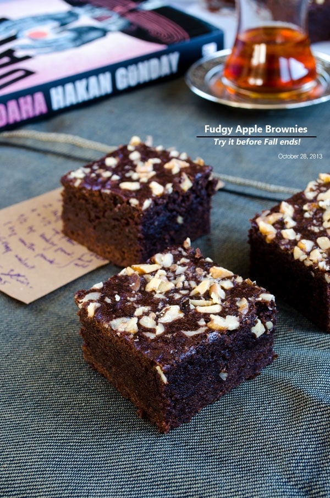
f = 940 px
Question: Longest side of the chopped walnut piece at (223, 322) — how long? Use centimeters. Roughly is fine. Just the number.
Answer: 1

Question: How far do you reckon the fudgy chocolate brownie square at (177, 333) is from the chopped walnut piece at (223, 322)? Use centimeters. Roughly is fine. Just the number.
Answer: 2

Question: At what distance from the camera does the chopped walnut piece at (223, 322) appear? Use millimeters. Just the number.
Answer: 344

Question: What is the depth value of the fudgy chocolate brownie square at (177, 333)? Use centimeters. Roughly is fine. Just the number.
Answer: 34

